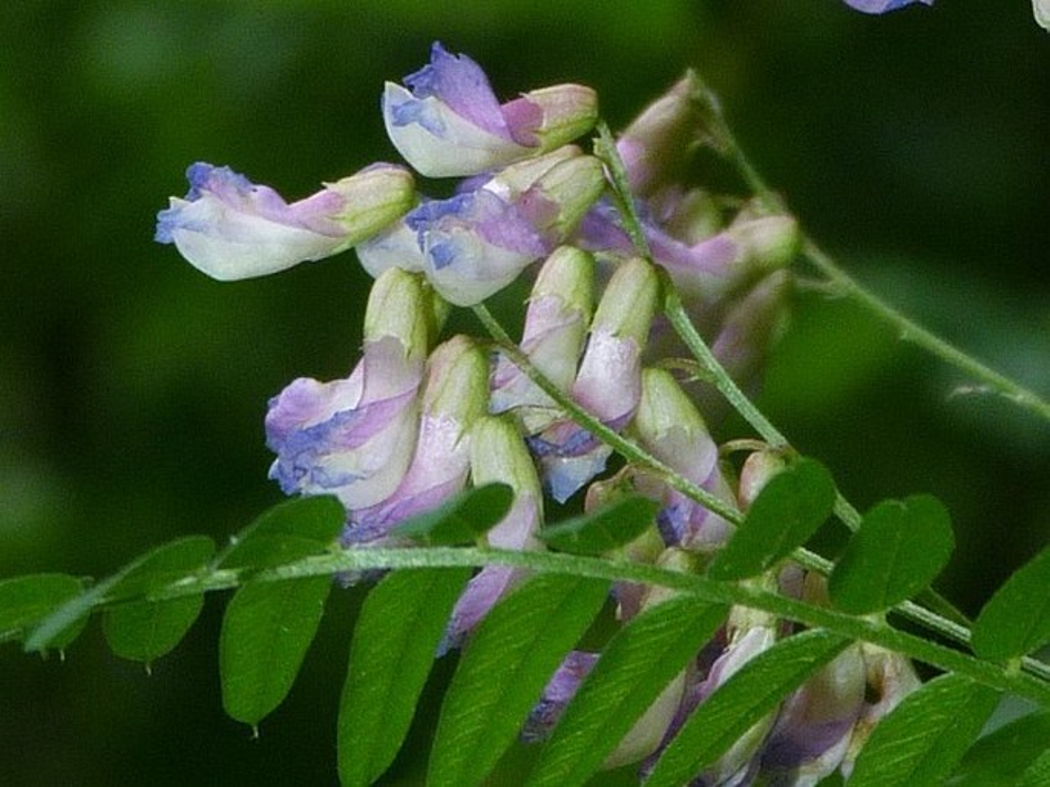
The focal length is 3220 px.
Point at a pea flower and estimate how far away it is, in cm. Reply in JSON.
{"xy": [275, 224], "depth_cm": 18.4}
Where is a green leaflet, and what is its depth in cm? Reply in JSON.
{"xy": [123, 588], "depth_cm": 15.3}
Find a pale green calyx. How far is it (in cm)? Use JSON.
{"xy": [400, 312], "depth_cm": 18.1}
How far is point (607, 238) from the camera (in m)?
0.194
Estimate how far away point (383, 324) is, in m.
0.180
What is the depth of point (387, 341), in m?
0.180
